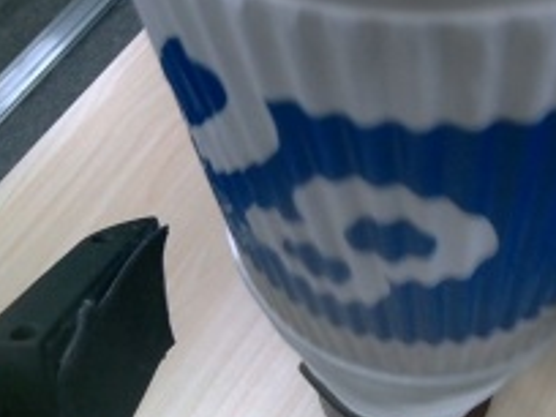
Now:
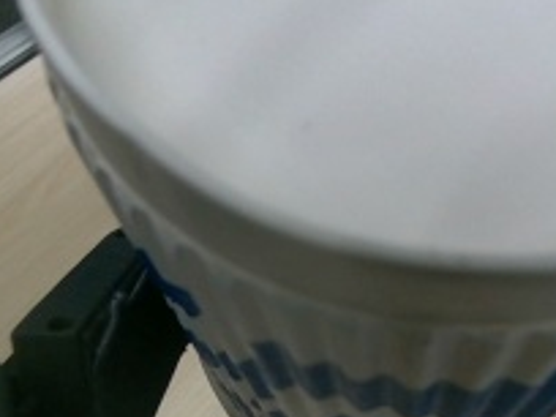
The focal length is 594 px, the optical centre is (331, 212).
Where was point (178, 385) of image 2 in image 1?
out of view
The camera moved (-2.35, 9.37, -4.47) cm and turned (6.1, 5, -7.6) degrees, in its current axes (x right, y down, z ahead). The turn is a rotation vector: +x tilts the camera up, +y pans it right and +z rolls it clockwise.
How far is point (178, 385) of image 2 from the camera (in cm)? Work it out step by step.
Same point in image 1: out of view, so can't triangulate
Estimated depth ≈ 36.3 cm
